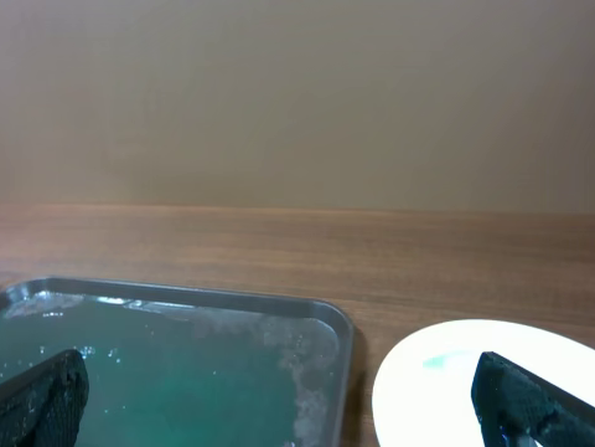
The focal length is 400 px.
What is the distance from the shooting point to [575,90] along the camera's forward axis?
507 millimetres

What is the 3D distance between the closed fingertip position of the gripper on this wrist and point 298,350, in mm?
275

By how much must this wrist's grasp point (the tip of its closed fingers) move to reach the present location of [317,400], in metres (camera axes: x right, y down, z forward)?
(0.020, 0.101, 0.214)

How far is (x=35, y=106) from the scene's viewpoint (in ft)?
2.167

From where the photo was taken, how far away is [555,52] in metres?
0.493

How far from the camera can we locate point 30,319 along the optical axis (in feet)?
1.375

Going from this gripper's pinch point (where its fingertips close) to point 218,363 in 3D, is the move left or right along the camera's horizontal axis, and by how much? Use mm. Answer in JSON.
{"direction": "left", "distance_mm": 65}

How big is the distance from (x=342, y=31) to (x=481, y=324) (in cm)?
39.4

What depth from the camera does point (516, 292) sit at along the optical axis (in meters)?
0.421

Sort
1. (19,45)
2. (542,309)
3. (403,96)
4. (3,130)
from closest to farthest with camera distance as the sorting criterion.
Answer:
(542,309) < (403,96) < (19,45) < (3,130)

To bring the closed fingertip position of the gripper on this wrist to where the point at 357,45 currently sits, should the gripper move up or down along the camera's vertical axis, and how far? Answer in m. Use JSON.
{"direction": "up", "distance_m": 0.268}

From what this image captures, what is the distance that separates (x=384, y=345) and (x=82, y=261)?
0.414 metres

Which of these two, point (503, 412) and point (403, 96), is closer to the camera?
point (503, 412)

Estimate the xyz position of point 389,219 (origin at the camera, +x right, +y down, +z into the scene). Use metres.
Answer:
(0.134, -0.006, 0.593)

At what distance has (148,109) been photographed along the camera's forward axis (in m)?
0.626

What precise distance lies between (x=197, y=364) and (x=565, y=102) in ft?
1.746

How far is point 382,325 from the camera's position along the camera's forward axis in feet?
1.264

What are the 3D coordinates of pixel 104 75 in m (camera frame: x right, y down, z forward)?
(-0.302, -0.232, 0.613)

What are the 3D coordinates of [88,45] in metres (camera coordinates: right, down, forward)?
(-0.320, -0.273, 0.597)

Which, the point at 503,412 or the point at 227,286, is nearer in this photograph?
the point at 503,412

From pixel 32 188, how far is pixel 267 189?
465 mm

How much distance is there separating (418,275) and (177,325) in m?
0.268

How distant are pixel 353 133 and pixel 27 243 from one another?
0.519m

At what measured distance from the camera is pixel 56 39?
23.70 inches

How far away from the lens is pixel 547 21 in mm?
480

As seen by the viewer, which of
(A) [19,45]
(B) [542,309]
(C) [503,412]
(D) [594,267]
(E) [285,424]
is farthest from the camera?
(A) [19,45]

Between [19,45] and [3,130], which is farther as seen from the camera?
[3,130]
